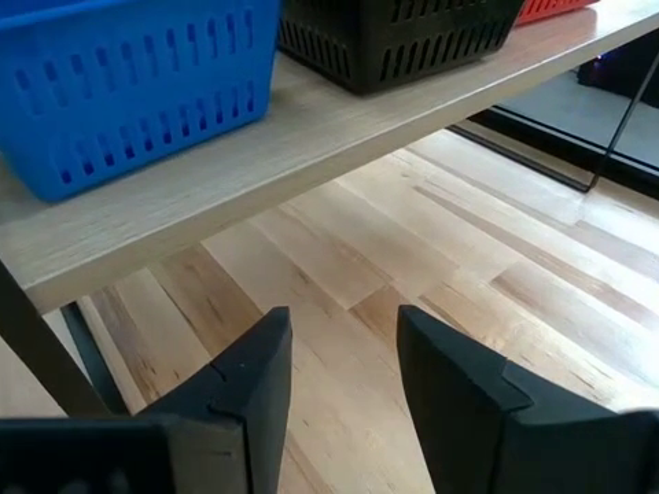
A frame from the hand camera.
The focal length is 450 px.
<question>quick one: does the black basket at pixel (376, 43) move right or left to get to the shelf plank at pixel (72, 244)?</question>
<answer>left</answer>
<question>Ignoring horizontal offset, is the shelf plank at pixel (72, 244) down or up from the black basket at pixel (376, 43) in the frame?</question>
<answer>down</answer>
<question>Is 1.8 inches forward too far, in the sense that the gripper's fingertips would go past the black basket at pixel (376, 43)? (yes/no)</question>
<answer>no</answer>
